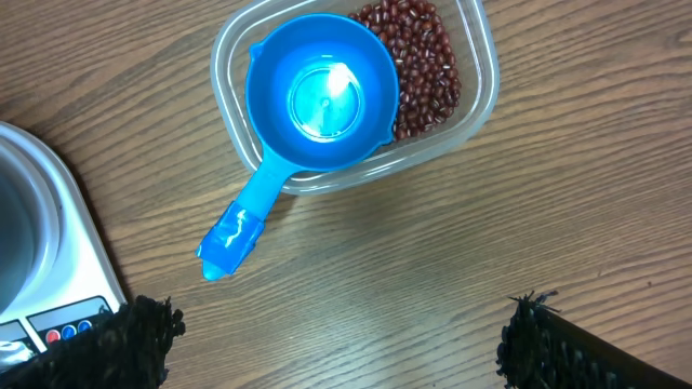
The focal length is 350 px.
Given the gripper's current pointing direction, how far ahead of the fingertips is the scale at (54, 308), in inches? I'd say 5.5 inches.
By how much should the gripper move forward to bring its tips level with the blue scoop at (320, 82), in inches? Approximately 6.3 inches.
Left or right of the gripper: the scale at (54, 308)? Looks like left.
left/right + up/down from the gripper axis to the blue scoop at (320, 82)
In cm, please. Shift 1.5 centimetres to the left and 4.2 centimetres up.
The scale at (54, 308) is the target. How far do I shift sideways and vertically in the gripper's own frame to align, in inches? To center the scale at (54, 308) on the tool axis, the gripper moves 9.1 inches to the left and 5.1 inches down.
